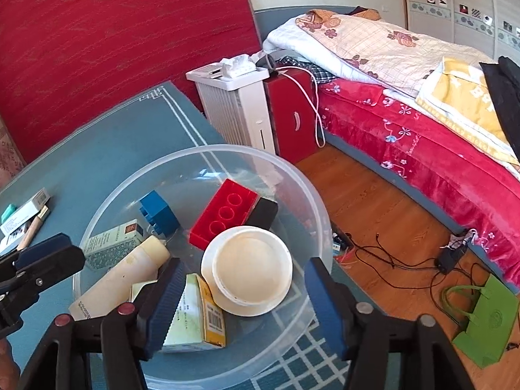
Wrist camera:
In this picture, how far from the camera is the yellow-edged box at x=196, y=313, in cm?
around 12.2 centimetres
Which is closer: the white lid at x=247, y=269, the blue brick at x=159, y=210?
the white lid
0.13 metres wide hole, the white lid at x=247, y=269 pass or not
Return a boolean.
true
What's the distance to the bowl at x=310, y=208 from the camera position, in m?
around 0.172 metres
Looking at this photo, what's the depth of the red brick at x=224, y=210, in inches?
around 7.4 inches
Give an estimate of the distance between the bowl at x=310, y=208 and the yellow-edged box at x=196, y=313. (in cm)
around 10.9 centimetres
